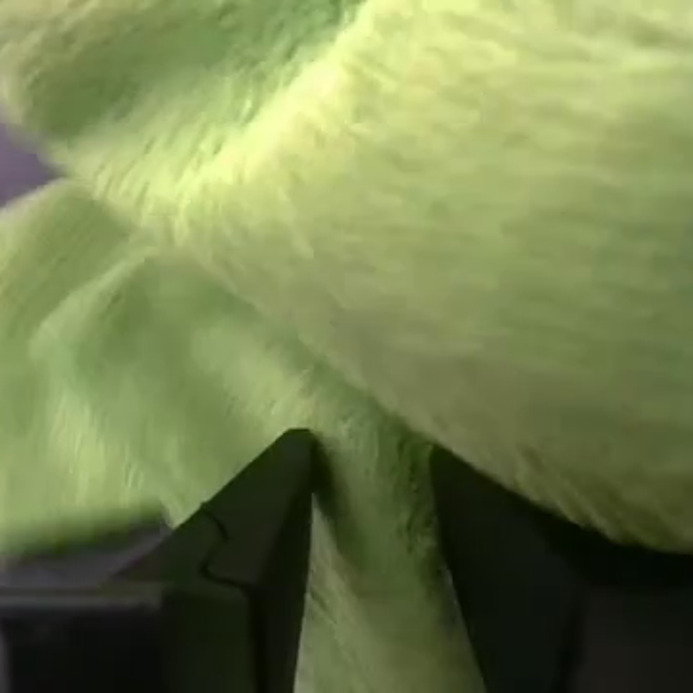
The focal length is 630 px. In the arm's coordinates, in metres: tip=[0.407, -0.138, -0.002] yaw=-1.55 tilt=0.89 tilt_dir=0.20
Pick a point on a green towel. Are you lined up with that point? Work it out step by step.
Green towel: pixel (372, 505)
Going straight down, the gripper lands at: (376, 461)
Error right in the picture ≈ 0.000 m
Error up in the picture ≈ -0.009 m
Picture right, in the arm's axes = (cos(yaw), sin(yaw)) = (cos(-1.55), sin(-1.55)) = (0.021, -1.000)
Picture up, in the arm's axes = (-sin(yaw), cos(yaw)) = (1.000, 0.021)
Move = error right · picture right + error up · picture up = 0.000 · (0.021, -1.000) + (-0.009) · (1.000, 0.021) = (-0.009, 0.000) m
Target = tip + move = (0.407, -0.138) + (-0.009, 0.000) = (0.398, -0.138) m
Length of the move = √((-0.009)² + 0.000²) = 0.009 m
Lined up (within 0.02 m)? 0.009 < 0.02, so yes
